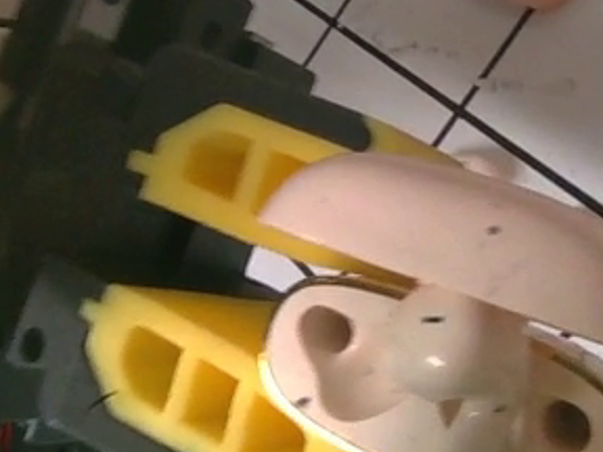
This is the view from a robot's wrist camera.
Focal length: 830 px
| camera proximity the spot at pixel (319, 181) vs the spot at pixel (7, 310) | The spot at pixel (319, 181). |
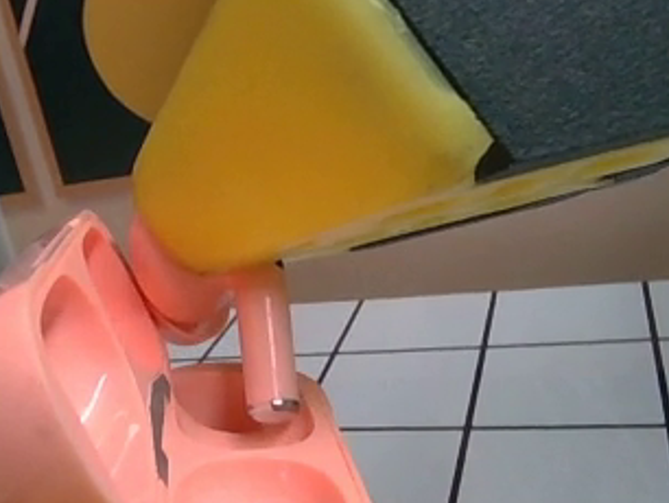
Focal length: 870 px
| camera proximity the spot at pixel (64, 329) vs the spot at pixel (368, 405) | The spot at pixel (64, 329). |
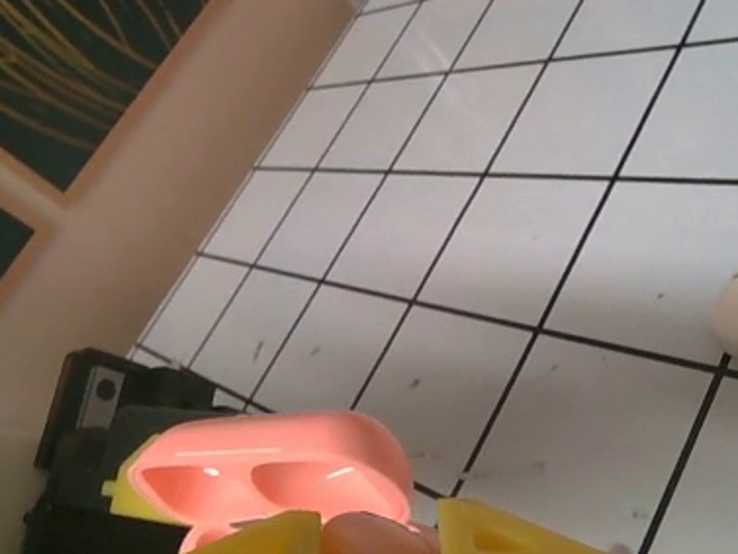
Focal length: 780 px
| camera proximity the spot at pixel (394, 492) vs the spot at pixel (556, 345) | The spot at pixel (394, 492). |
